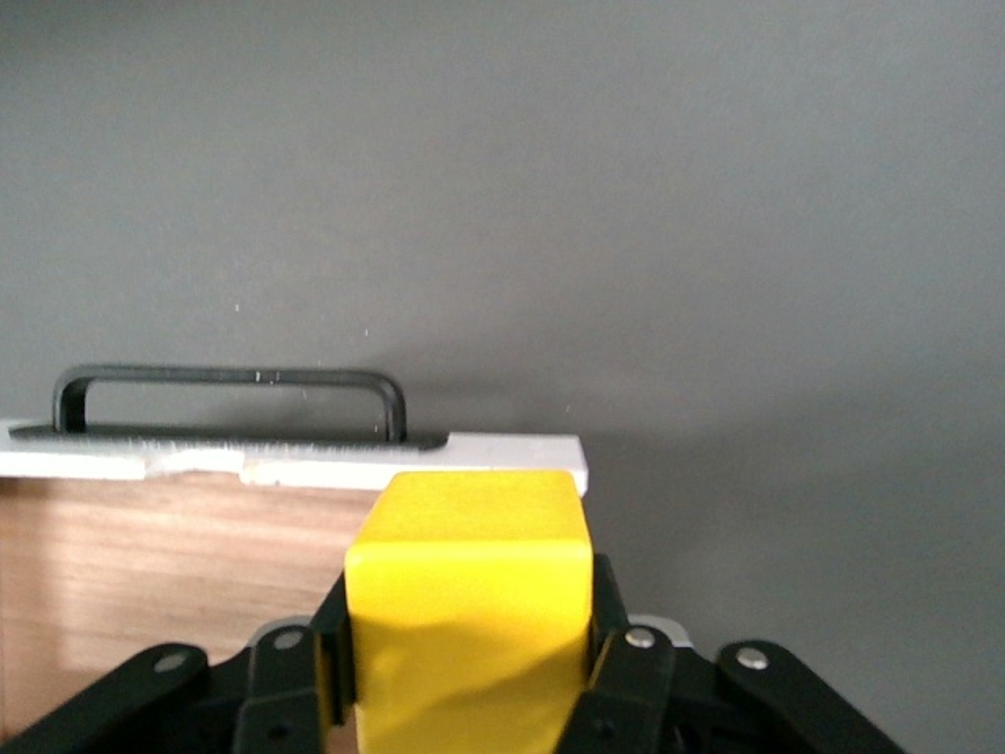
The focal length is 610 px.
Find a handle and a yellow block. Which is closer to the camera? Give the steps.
Handle: at (74, 380), depth: about 29.2 cm
Yellow block: at (468, 564), depth: about 11.6 cm
Compare the depths: 11.6 < 29.2
Closer: yellow block
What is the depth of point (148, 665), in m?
0.106
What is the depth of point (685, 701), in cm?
10.4
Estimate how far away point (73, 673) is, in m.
0.322
